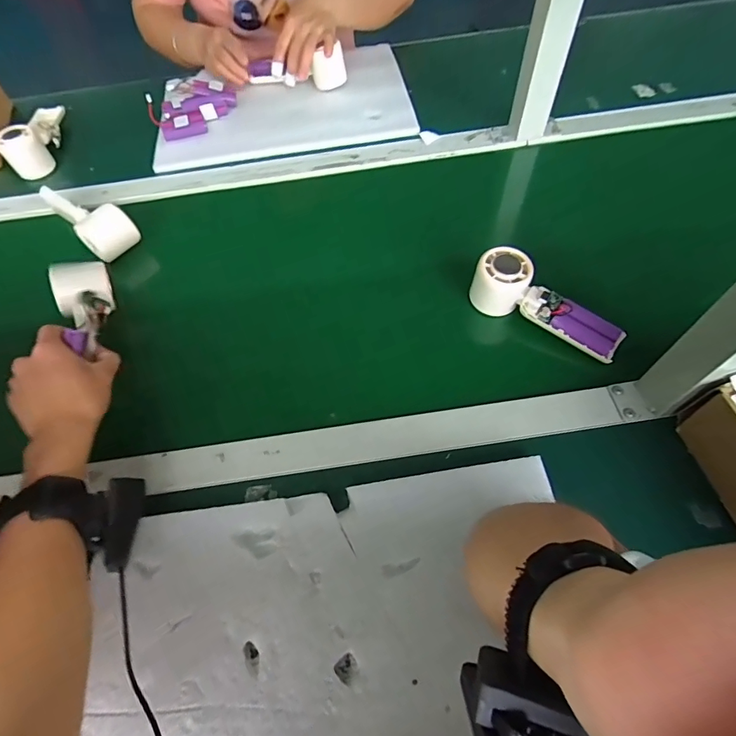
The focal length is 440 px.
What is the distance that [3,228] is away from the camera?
115.7 cm

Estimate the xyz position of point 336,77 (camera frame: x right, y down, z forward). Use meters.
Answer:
(-0.051, -0.470, 0.717)

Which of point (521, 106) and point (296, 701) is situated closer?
point (296, 701)

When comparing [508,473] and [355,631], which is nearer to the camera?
[355,631]

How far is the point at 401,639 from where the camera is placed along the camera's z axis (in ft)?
1.083

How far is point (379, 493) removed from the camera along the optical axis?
39.3 cm

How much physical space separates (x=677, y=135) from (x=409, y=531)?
54.4 centimetres

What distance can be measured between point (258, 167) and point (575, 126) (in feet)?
2.303

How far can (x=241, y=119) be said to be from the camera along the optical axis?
2.319ft

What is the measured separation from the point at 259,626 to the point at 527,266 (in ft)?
1.368

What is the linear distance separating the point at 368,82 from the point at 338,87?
0.167 ft

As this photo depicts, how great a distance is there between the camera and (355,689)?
31.7 cm

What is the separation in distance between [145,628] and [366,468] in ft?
0.725

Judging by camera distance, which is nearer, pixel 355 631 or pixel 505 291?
pixel 355 631

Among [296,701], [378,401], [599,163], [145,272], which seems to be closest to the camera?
[296,701]

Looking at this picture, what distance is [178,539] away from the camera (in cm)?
37.3

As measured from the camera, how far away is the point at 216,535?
37.6 centimetres

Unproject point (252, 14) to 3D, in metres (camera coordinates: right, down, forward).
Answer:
(-0.220, -0.669, 0.840)

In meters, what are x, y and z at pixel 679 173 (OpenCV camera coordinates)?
(0.361, -0.225, 0.520)

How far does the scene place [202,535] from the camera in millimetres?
376

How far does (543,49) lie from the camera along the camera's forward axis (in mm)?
545

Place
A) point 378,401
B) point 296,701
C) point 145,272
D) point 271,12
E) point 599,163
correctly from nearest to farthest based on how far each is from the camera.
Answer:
point 296,701 < point 378,401 < point 145,272 < point 599,163 < point 271,12

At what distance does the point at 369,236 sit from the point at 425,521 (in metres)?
0.498
